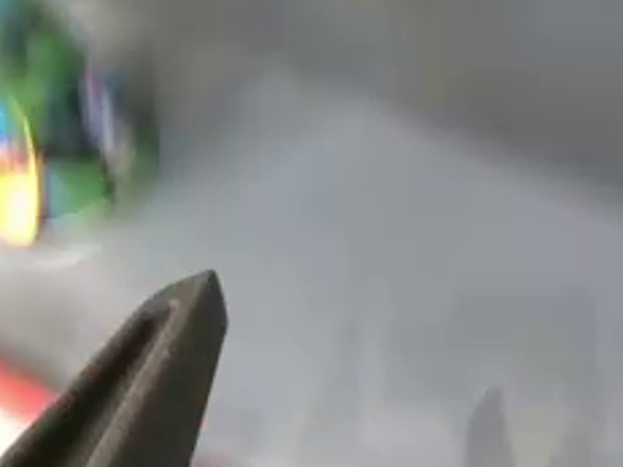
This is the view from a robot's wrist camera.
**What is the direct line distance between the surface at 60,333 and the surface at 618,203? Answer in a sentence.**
I'd say 20 centimeters.

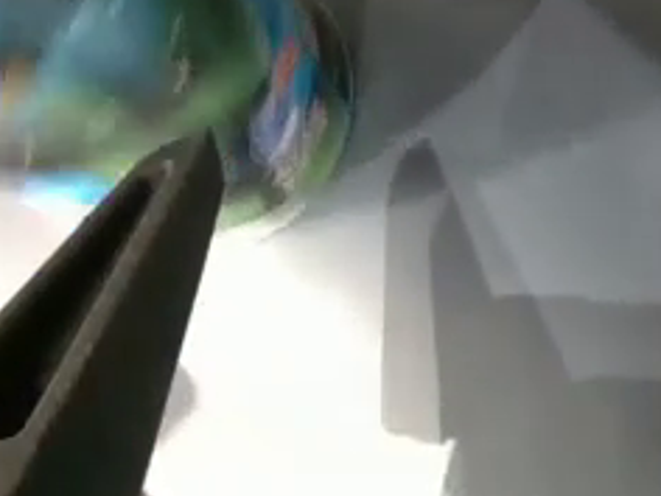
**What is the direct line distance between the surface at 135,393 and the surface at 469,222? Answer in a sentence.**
I'd say 12 centimeters.

